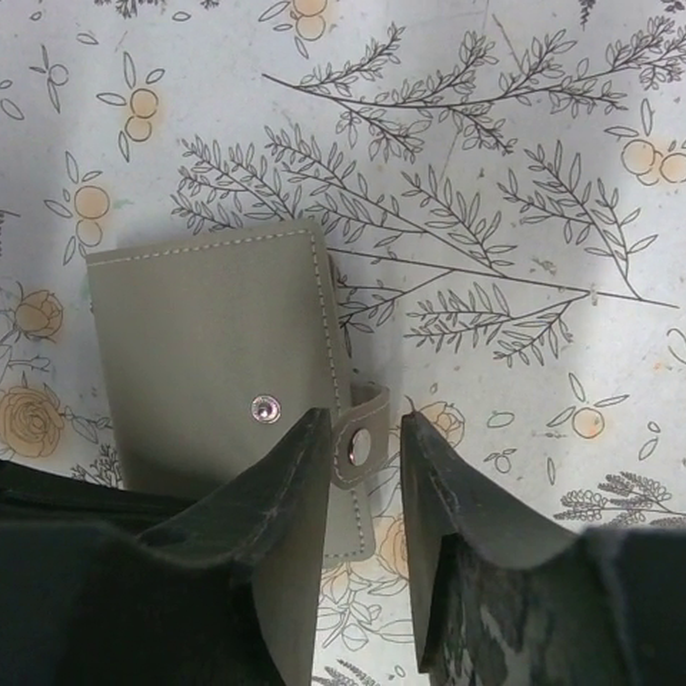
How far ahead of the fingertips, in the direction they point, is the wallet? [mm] about 29 mm
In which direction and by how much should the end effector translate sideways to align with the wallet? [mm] left by 40 mm
